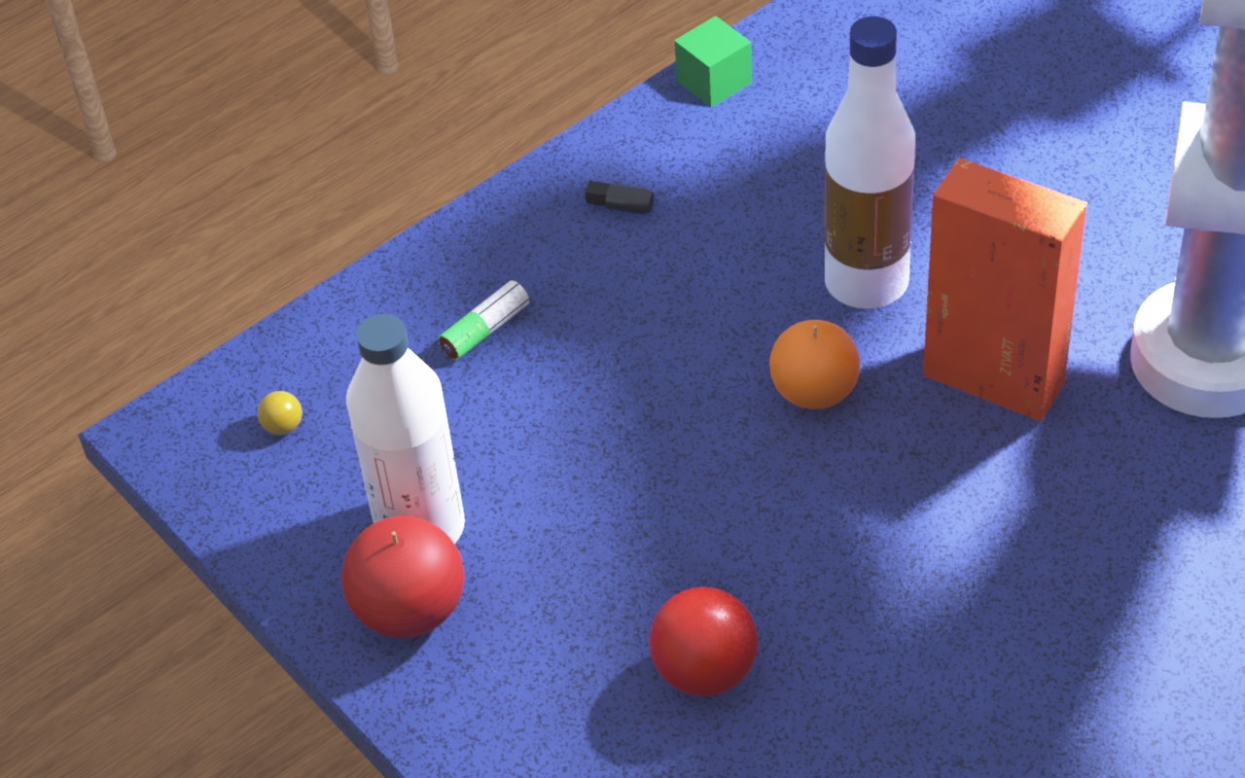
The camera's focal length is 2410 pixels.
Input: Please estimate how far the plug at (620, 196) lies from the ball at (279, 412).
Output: The vector from the plug at (620, 196) to the ball at (279, 412) has a length of 0.31 metres.
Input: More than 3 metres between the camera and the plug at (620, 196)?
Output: nope
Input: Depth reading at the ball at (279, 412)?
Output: The ball at (279, 412) lies at roughly 1.63 metres from the camera.
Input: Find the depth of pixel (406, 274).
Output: Measured from the camera, pixel (406, 274) is 1.75 metres away.
